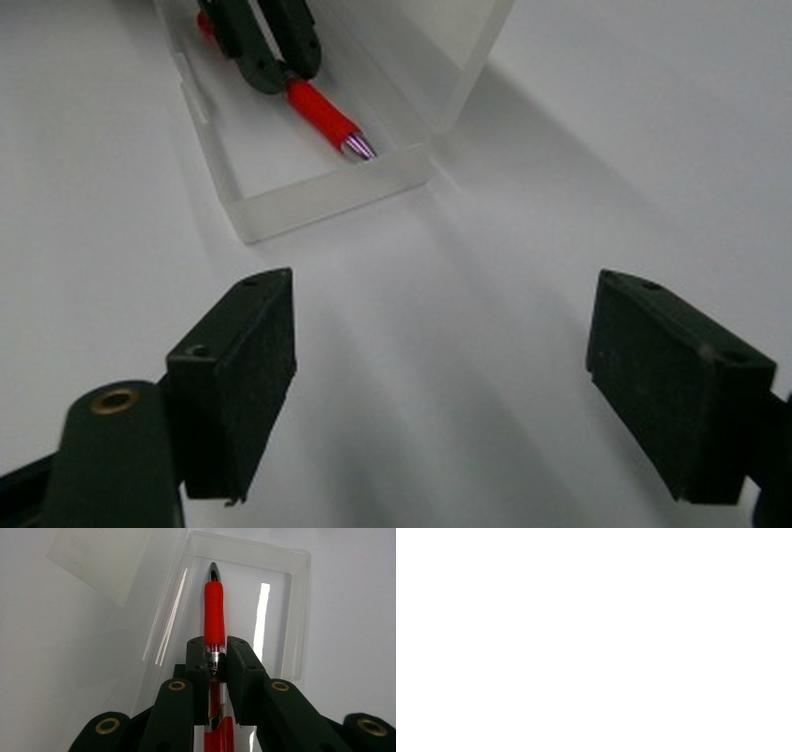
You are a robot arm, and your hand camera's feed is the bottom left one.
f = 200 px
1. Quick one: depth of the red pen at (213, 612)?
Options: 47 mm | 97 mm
97 mm
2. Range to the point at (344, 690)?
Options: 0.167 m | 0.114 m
0.114 m
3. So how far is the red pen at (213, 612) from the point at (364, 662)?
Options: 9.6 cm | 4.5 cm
9.6 cm
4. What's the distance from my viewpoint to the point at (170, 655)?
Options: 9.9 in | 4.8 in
4.8 in
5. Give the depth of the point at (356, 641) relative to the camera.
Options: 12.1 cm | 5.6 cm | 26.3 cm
12.1 cm
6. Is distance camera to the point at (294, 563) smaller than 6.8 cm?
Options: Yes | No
No
